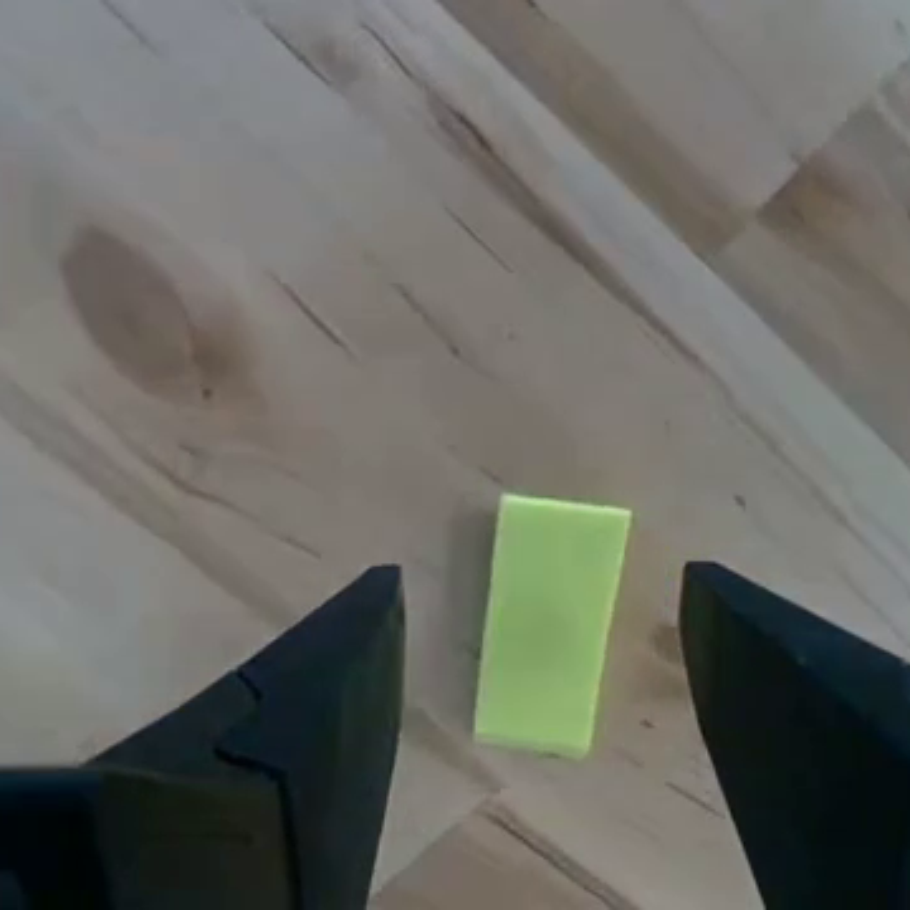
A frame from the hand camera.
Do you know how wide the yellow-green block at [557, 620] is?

2.0 centimeters

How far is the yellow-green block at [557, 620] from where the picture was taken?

13.3 centimeters, roughly.

